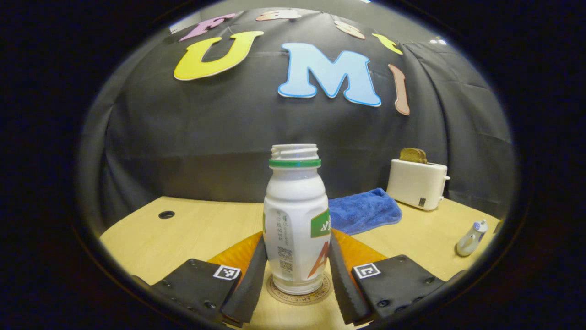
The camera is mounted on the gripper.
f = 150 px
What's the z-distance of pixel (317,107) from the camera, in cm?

42.1 cm

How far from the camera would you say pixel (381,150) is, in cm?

48.1 cm

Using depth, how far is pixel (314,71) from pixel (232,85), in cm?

27.8 cm

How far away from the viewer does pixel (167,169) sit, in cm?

39.1 cm

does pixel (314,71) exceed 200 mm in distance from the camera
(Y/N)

Y

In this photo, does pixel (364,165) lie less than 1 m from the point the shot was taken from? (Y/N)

Y

